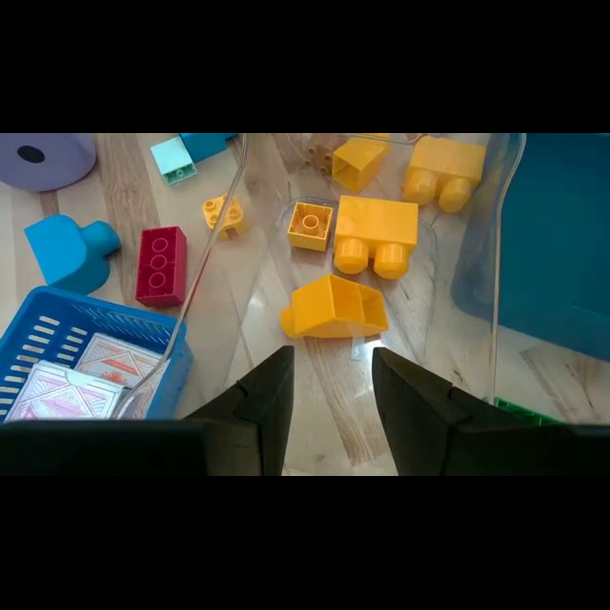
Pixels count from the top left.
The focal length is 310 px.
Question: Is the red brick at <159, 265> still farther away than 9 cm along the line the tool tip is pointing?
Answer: yes

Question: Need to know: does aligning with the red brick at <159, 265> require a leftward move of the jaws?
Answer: yes

